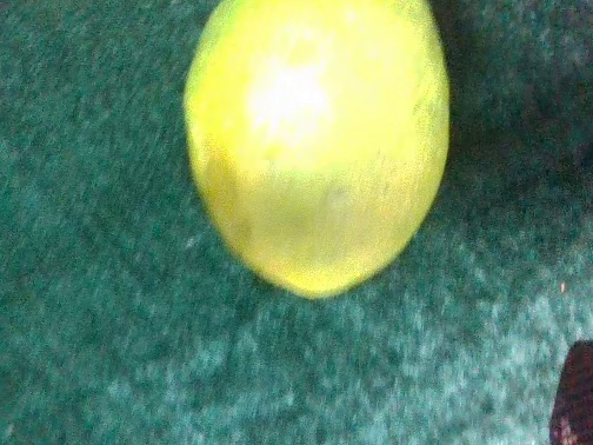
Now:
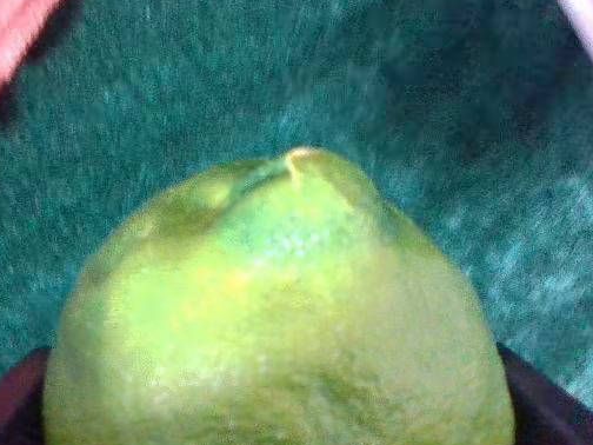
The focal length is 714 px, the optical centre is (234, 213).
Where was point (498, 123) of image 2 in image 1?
out of view
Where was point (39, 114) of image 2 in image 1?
out of view
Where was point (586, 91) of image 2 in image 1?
out of view
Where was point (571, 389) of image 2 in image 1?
out of view
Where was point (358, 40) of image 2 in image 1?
out of view
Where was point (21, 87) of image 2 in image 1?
out of view
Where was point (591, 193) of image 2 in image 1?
out of view
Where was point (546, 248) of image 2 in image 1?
out of view
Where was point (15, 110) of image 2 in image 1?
out of view
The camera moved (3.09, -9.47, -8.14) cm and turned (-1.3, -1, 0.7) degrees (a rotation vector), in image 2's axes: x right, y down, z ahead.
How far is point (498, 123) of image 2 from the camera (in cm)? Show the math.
Same point in image 1: out of view, so can't triangulate
Depth ≈ 25.5 cm
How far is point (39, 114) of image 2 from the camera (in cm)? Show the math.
Same point in image 1: out of view, so can't triangulate
Depth ≈ 25.7 cm
